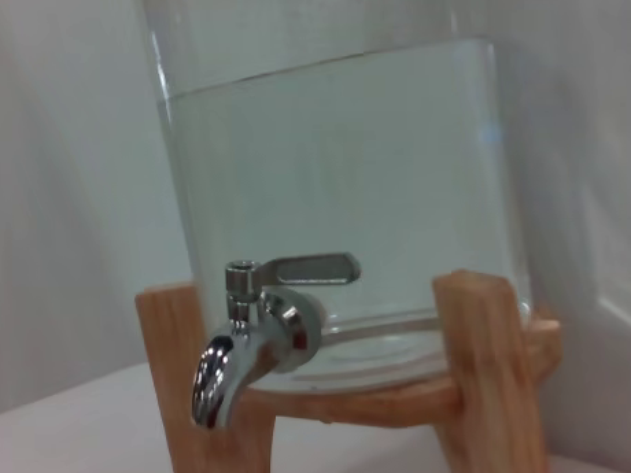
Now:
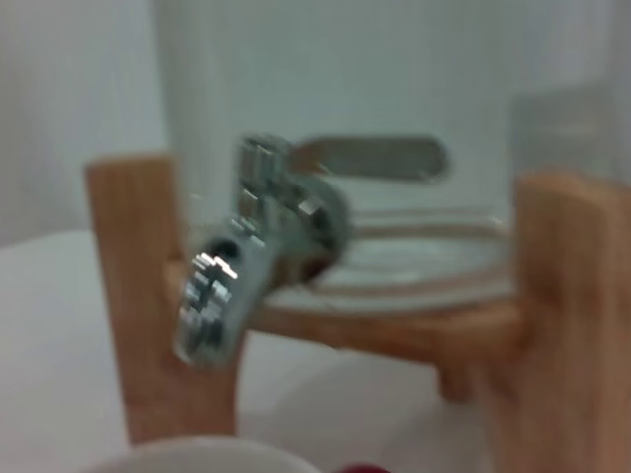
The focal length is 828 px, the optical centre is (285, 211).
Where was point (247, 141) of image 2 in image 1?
[230, 266]
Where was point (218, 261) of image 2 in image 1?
[218, 352]
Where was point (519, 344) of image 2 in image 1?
[454, 408]
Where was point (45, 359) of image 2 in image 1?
[126, 468]
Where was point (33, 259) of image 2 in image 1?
[120, 387]
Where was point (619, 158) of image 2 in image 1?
[576, 259]
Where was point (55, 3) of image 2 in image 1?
[131, 166]
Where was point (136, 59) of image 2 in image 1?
hidden
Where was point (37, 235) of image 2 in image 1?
[126, 366]
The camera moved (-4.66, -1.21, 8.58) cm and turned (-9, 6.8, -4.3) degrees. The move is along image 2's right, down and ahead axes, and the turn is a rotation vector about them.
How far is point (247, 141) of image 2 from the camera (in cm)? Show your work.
In image 1: (230, 266)
Lens distortion: small
Without the rotation = (230, 266) rotated by (9, -6.8, 4.3) degrees = (131, 127)
Parallax in x = 131 - 247 = -116 px
Pixels from centre = 131 - 285 = -154 px
Depth = (focal length · move right - pixels from centre · move ahead) / parallax = (828 · (-4.66) - (-154) · 8.58) / (-116) = (-3858.48 - (-1321.32)) / (-116) = -2537.16 / (-116) = 21.9 cm
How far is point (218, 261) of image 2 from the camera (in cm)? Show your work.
In image 1: (218, 352)
Lens distortion: small
Without the rotation = (218, 352) rotated by (9, -6.8, 4.3) degrees = (114, 213)
Parallax in x = 114 - 218 = -104 px
Pixels from centre = 114 - 285 = -171 px
Depth = (focal length · move right - pixels from centre · move ahead) / parallax = (828 · (-4.66) - (-171) · 8.58) / (-104) = (-3858.48 - (-1467.18)) / (-104) = -2391.3 / (-104) = 23.0 cm
